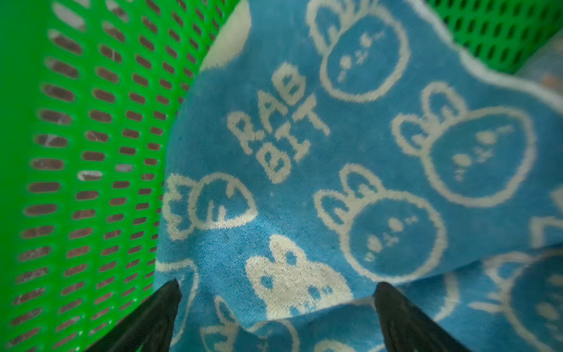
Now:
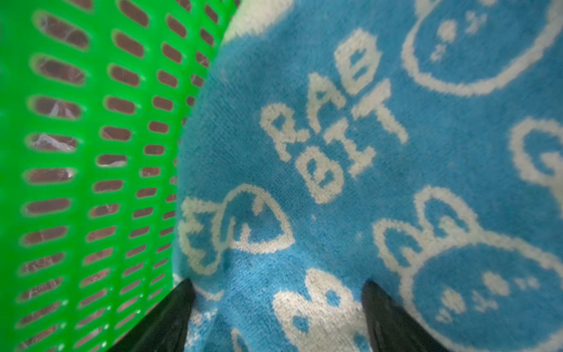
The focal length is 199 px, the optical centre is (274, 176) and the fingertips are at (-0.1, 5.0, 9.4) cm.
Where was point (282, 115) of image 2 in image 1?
[242, 120]
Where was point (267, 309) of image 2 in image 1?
[241, 272]
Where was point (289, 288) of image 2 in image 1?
[257, 253]
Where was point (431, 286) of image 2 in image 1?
[360, 237]
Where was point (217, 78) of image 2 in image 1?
[193, 93]
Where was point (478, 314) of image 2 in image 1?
[388, 248]
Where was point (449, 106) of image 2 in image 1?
[353, 109]
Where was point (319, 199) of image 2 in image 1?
[274, 180]
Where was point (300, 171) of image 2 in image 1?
[260, 161]
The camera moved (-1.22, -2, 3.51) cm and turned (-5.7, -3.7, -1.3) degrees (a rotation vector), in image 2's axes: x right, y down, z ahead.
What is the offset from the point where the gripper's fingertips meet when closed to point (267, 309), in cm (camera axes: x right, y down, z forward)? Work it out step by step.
Same point in image 1: (241, 272)
Lens distortion: small
Without the rotation = (241, 272) rotated by (5.7, 3.7, 1.3) degrees = (253, 247)
Parallax in y = 247 − 309 = -62 px
Pixels from centre = 247 − 176 = 71 px
Depth = (focal length × move down − pixels from centre × move ahead) ÷ parallax = (199 × (-2) − 71 × 3.51) ÷ (-62) = (-398 − 249.21) ÷ (-62) = -647.21 ÷ (-62) = 10.4 cm
Right of the camera ≈ -0.3 cm
Down from the camera ≈ 6.5 cm
Offset = (right, down, depth) − fingertips = (-0.3, 6.5, 10.4) − (-0.1, 5.0, 9.4) = (-0.2, 1.5, 1.0) cm
Is that point where the fingertips would close? maybe
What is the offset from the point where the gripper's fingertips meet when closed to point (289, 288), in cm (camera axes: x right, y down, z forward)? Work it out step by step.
Same point in image 1: (257, 253)
Lens distortion: small
Without the rotation = (257, 253) rotated by (5.7, 3.7, 1.3) degrees = (269, 231)
Parallax in y = 231 − 288 = -57 px
Pixels from centre = 231 − 176 = 55 px
Depth = (focal length × move down − pixels from centre × move ahead) ÷ parallax = (199 × (-2) − 55 × 3.51) ÷ (-57) = (-398 − 193.05) ÷ (-57) = -591.05 ÷ (-57) = 10.4 cm
Right of the camera ≈ 0.8 cm
Down from the camera ≈ 5.5 cm
Offset = (right, down, depth) − fingertips = (0.8, 5.5, 10.4) − (-0.1, 5.0, 9.4) = (0.9, 0.5, 1.0) cm
Is that point where the fingertips would close? maybe
